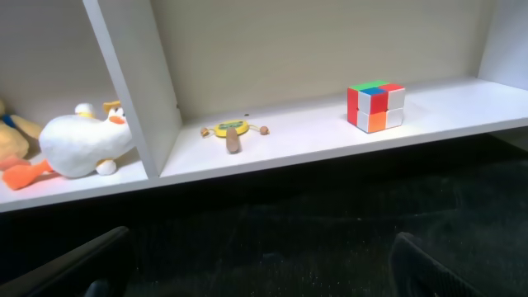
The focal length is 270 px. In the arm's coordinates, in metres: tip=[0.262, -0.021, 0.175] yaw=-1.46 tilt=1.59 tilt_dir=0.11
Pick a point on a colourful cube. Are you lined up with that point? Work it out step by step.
Colourful cube: at (375, 105)
Spot straight below the gripper: below the picture
Offset right in the picture ≈ 0.125 m
Offset up in the picture ≈ 0.242 m
Picture right, in the arm's axes = (cos(yaw), sin(yaw)) = (cos(-1.46), sin(-1.46)) = (0.111, -0.994)
Picture up, in the arm's axes = (-sin(yaw), cos(yaw)) = (0.994, 0.111)
Move = offset right · picture right + offset up · picture up = 0.125 · (0.111, -0.994) + 0.242 · (0.994, 0.111) = (0.254, -0.097) m
Goal = tip + move = (0.262, -0.021) + (0.254, -0.097) = (0.516, -0.118) m
Length of the move = √(0.254² + (-0.097)²) = 0.272 m
Lined up (within 0.02 m)? 0.272 ≥ 0.02, so no
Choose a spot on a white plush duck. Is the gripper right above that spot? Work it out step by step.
White plush duck: at (81, 142)
Spot straight below the gripper: below the picture
Offset right in the picture ≈ -0.222 m
Offset up in the picture ≈ 0.204 m
Picture right, in the arm's axes = (cos(yaw), sin(yaw)) = (cos(-1.46), sin(-1.46)) = (0.111, -0.994)
Picture up, in the arm's axes = (-sin(yaw), cos(yaw)) = (0.994, 0.111)
Move = offset right · picture right + offset up · picture up = -0.222 · (0.111, -0.994) + 0.204 · (0.994, 0.111) = (0.178, 0.243) m
Goal = tip + move = (0.262, -0.021) + (0.178, 0.243) = (0.440, 0.222) m
Length of the move = √(0.178² + 0.243²) = 0.301 m
Lined up (within 0.02 m)? 0.301 ≥ 0.02, so no
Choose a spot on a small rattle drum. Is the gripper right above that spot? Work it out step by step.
Small rattle drum: at (231, 131)
Spot straight below the gripper: below the picture
Offset right in the picture ≈ -0.058 m
Offset up in the picture ≈ 0.263 m
Picture right, in the arm's axes = (cos(yaw), sin(yaw)) = (cos(-1.46), sin(-1.46)) = (0.111, -0.994)
Picture up, in the arm's axes = (-sin(yaw), cos(yaw)) = (0.994, 0.111)
Move = offset right · picture right + offset up · picture up = -0.058 · (0.111, -0.994) + 0.263 · (0.994, 0.111) = (0.255, 0.087) m
Goal = tip + move = (0.262, -0.021) + (0.255, 0.087) = (0.517, 0.066) m
Length of the move = √(0.255² + 0.087²) = 0.269 m
Lined up (within 0.02 m)? 0.269 ≥ 0.02, so no
